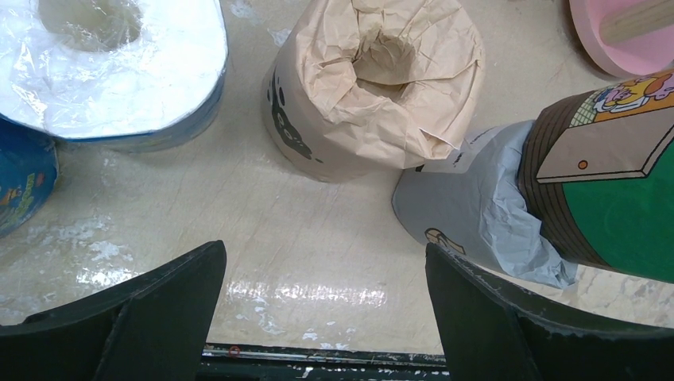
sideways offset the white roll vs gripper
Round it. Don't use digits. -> four inches left
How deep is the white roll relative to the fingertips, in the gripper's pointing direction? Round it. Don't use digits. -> two inches
